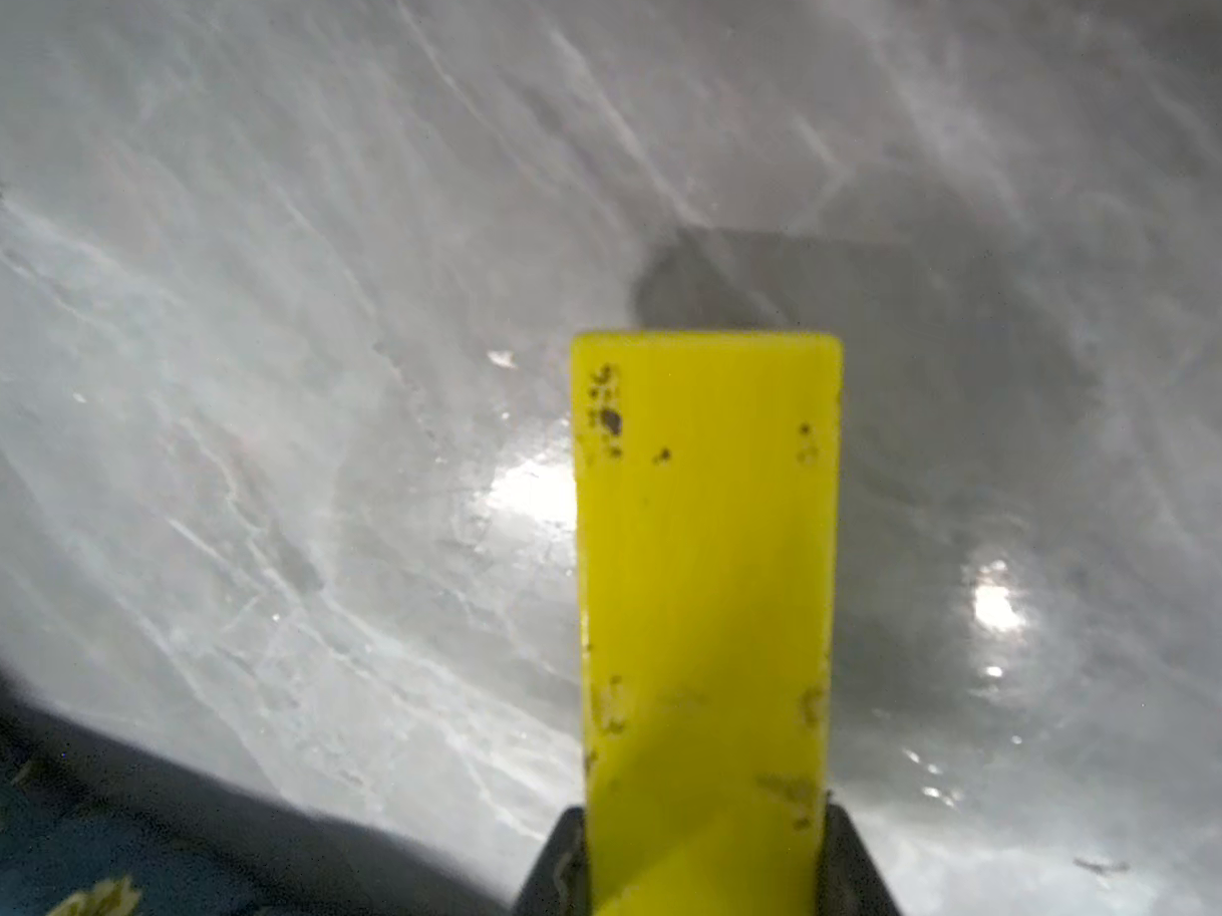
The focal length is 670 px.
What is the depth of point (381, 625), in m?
0.114
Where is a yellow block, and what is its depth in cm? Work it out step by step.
Location: (704, 413)
Endpoints: (585, 704), (827, 704)
Apparent span = 827 − 585 = 242 px
Real span ≈ 2.7 cm
Distance = focal length × real span / apparent span = 670 × 2.7 / 242 = 7.5 cm
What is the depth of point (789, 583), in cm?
7.3
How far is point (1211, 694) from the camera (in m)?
0.095
